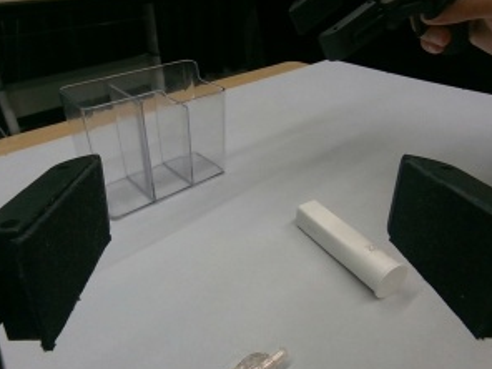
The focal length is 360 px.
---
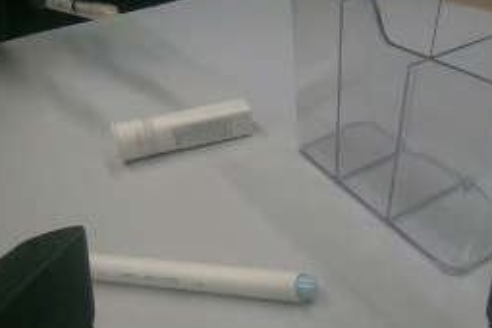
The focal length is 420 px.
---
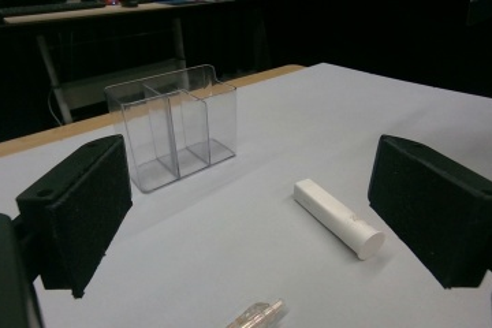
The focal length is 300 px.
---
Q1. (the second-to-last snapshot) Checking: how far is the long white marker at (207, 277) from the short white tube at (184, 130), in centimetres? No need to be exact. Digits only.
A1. 12

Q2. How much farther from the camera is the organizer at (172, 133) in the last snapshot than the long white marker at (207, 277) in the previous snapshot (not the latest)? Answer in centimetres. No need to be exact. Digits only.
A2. 12

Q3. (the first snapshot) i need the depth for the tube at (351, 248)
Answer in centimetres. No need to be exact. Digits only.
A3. 25

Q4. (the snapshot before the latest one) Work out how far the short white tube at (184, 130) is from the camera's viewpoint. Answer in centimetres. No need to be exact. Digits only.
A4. 27

